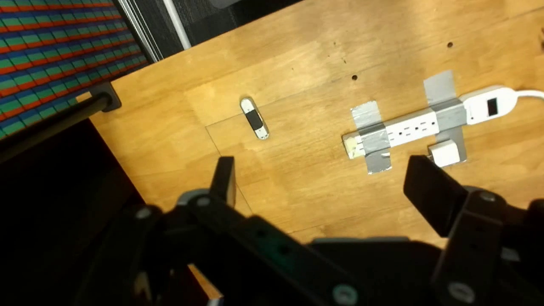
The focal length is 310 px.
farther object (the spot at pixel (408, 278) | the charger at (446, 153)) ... The charger at (446, 153)
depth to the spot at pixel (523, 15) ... 48.6 centimetres
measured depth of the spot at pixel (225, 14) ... 128.8 centimetres
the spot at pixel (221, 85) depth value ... 59.6 centimetres
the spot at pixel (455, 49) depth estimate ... 51.9 centimetres
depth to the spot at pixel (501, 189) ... 61.3 centimetres
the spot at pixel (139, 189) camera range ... 72.7 centimetres
